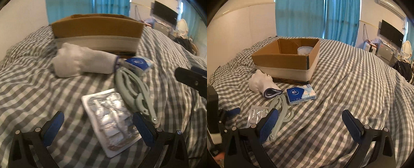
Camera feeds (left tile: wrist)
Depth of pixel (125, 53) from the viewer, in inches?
~7.9 inches
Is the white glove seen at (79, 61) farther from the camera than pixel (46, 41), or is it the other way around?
pixel (46, 41)
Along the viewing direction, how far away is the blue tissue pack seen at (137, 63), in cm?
~16.0 centimetres
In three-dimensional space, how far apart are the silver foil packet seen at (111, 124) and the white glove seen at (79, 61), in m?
~0.109 metres
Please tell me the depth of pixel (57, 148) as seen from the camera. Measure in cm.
~7.0 centimetres
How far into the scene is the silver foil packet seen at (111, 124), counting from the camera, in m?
~0.098 metres
